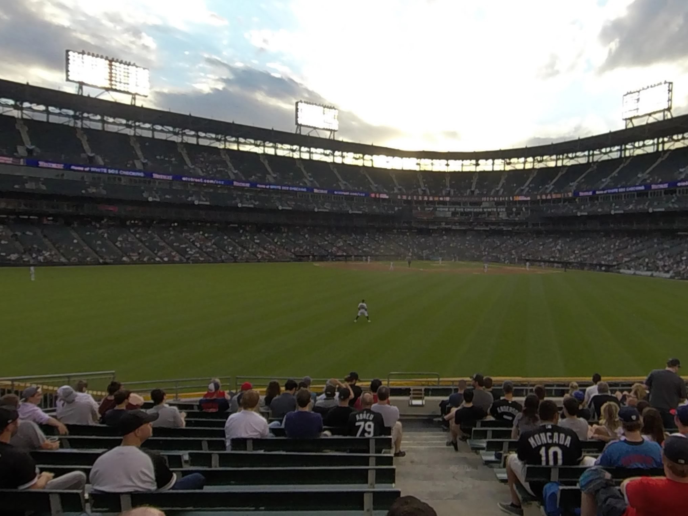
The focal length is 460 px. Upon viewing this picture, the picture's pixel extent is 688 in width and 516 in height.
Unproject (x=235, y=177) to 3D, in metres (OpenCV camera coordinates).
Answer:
(-17.57, -13.49, 80.48)

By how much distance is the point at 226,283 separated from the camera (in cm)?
3916

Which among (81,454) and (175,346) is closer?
(81,454)

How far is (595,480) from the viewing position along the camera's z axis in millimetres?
3537

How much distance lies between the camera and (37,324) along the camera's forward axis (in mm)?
23227

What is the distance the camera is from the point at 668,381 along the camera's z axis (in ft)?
25.1

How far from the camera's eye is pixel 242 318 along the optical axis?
24.2 metres

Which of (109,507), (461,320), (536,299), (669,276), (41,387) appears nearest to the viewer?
(109,507)

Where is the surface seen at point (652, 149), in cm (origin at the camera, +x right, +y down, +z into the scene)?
(5205, -1835, 7159)

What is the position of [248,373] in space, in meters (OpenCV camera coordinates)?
(-3.07, 3.84, 16.00)

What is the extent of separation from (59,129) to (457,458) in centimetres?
7914

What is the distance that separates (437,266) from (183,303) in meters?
39.5

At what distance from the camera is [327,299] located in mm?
30124

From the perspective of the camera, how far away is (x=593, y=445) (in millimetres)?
5882

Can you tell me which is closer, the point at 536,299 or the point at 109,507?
the point at 109,507

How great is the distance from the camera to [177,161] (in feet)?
256

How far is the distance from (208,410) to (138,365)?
8247mm

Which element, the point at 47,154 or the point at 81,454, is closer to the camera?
the point at 81,454

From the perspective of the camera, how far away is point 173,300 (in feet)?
98.1

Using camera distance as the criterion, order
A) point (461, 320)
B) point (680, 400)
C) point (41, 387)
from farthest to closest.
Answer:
1. point (461, 320)
2. point (41, 387)
3. point (680, 400)

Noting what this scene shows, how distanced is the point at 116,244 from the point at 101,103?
19930mm

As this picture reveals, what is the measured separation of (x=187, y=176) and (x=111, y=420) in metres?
72.5

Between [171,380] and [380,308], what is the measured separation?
15.7m
